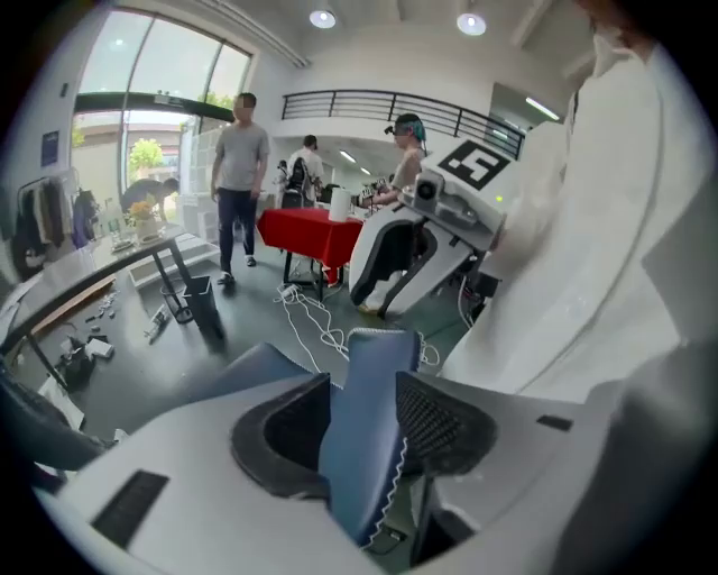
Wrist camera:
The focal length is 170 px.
Point (327, 136) — depth?
~130.1 inches
Distance between point (327, 136) and point (406, 226) please
~194.1 inches
Give me the direct distance from point (376, 224) to point (441, 191).
~2.7 inches
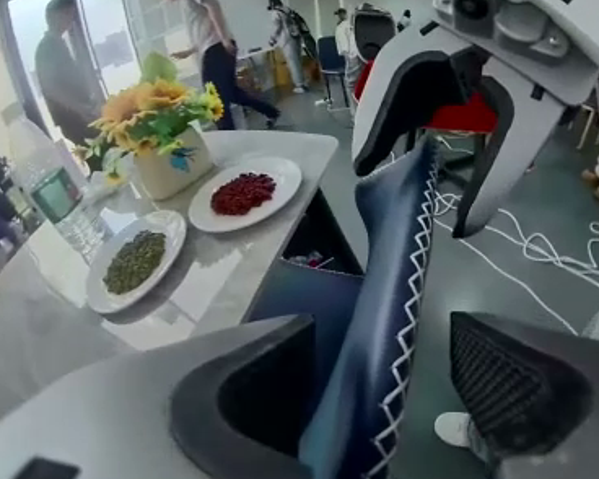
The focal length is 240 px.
Point (537, 181) — depth?
~40.5 inches
Distance between point (591, 298) and point (174, 165) please
~55.7 inches
Give me the direct distance from point (537, 181) to point (248, 54).
~170.6 inches
